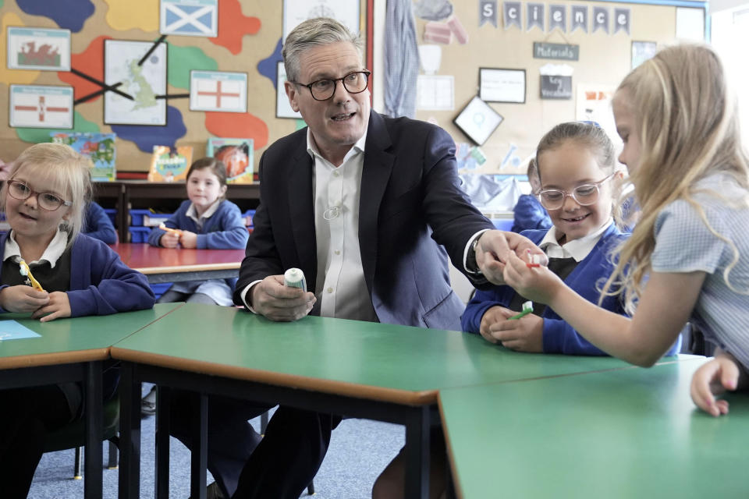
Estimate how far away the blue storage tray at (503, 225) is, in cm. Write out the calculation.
Edge pixels: (490, 221), (513, 221)
Actual size: about 15.2 cm
Size in the image = 513 - 490 = 23 px
Focal length: about 720 px
Distance = focal length * actual size / size in the image = 720 * 15.2 / 23 = 475.8 cm
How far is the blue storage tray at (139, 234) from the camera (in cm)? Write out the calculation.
Edge pixels: (128, 231), (151, 231)
Actual size: about 13.7 cm
Size in the image = 151 - 128 = 23 px
Distance = focal length * actual size / size in the image = 720 * 13.7 / 23 = 428.9 cm
